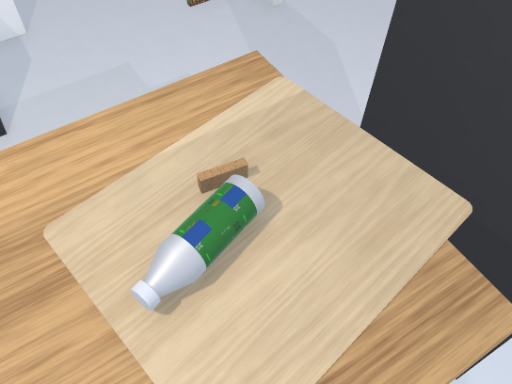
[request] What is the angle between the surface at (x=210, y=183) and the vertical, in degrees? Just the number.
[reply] 1
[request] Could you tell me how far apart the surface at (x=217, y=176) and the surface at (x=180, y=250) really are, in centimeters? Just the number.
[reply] 12.5
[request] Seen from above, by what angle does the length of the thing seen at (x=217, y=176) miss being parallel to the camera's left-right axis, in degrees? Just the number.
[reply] 25
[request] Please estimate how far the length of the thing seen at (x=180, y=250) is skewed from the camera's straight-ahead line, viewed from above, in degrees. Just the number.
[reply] 36
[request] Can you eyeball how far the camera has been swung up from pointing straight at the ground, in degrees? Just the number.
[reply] 35
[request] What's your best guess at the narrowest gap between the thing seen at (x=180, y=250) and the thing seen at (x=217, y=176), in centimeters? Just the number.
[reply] 1.3
